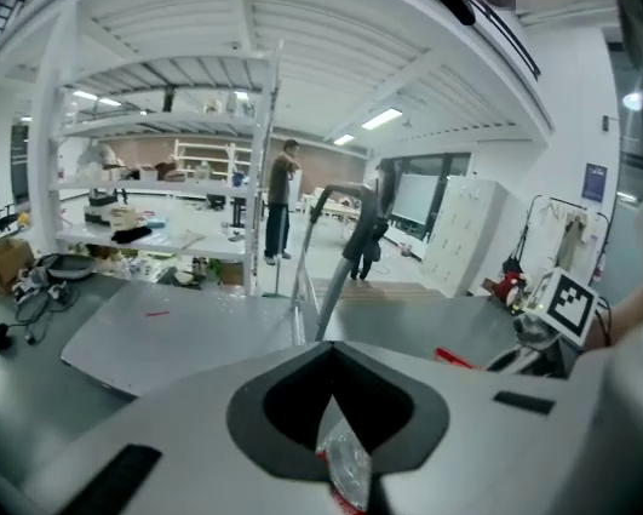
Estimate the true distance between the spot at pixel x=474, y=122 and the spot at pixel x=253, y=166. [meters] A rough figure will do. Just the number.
3.7
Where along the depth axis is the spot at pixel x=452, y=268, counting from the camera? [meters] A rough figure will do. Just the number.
2.6
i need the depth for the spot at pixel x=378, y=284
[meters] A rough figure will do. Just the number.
2.3
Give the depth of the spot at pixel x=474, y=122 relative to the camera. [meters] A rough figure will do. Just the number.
2.1
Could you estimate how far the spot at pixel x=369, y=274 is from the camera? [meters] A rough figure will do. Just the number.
2.7
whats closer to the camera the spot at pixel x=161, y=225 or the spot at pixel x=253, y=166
spot at pixel x=253, y=166
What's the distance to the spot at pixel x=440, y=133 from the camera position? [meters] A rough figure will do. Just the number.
3.0
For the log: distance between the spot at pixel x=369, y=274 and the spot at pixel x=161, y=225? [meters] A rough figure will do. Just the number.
2.6
